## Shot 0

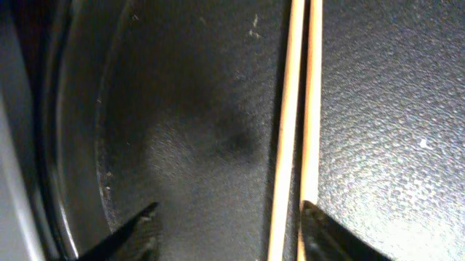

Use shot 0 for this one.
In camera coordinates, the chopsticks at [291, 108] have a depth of 10.8 centimeters.
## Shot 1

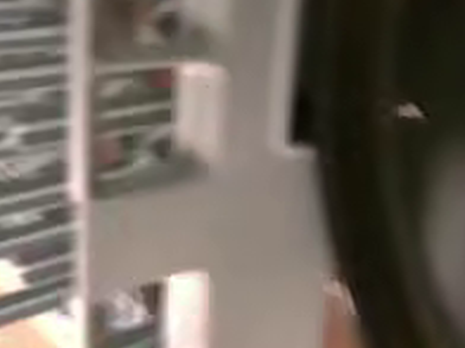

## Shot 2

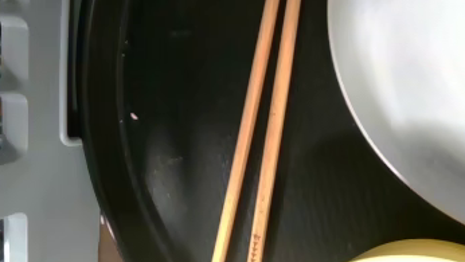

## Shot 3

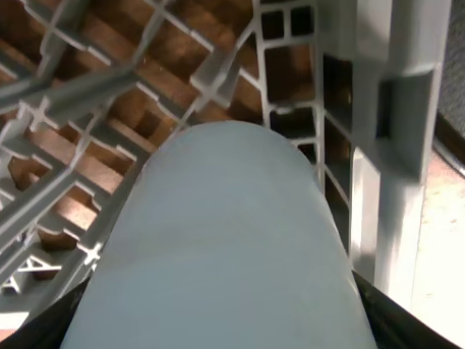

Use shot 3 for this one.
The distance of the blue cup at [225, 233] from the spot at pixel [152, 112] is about 14.2 centimeters.
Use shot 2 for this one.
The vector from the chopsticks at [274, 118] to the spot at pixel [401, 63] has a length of 6.3 centimeters.
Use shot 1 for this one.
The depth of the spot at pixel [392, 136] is 25.4 centimeters.
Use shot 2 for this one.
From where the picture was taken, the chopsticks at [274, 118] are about 21.9 centimeters away.
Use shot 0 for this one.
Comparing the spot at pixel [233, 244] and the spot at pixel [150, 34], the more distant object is the spot at pixel [233, 244].
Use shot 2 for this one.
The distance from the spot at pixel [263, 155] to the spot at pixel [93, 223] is 14.2 centimeters.
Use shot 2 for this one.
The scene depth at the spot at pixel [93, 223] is 29.7 centimeters.
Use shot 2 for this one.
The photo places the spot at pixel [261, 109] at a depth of 22.5 centimeters.
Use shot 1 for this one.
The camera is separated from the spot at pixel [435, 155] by 24.2 centimeters.
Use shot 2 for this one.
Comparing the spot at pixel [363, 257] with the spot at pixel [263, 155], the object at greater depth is the spot at pixel [263, 155].
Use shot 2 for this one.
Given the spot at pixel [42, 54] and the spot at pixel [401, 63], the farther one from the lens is the spot at pixel [42, 54].
